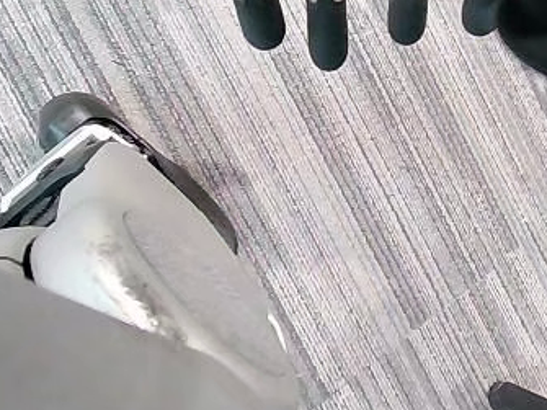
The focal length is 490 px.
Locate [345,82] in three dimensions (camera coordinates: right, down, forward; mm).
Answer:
(71, -122, 475)

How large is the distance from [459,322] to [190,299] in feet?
1.341

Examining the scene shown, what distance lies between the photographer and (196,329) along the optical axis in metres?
0.138

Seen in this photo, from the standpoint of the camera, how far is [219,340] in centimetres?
14.3

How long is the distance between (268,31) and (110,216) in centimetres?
7.7

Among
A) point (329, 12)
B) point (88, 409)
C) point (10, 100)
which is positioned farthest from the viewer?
point (10, 100)

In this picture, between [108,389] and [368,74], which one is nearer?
[108,389]

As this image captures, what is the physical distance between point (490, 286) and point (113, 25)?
439mm

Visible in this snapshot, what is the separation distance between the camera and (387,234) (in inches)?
18.70

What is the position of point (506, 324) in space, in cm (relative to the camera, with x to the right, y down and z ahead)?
(24.1, 12.3, 49.8)

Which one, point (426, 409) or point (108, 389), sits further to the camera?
point (426, 409)

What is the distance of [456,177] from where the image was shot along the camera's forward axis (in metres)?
0.494

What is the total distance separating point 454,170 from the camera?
49.4 centimetres

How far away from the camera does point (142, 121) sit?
0.438 metres

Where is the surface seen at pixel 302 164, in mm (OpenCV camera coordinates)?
(28, -39, 463)

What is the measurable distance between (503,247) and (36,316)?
0.496 meters

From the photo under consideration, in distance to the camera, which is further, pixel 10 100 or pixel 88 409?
pixel 10 100

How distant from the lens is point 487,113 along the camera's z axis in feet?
1.661

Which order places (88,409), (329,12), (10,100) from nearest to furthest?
(88,409)
(329,12)
(10,100)

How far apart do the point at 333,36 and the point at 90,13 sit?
0.351m

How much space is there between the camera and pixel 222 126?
0.451 metres

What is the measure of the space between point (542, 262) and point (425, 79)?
235mm

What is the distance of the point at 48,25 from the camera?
1.397 ft
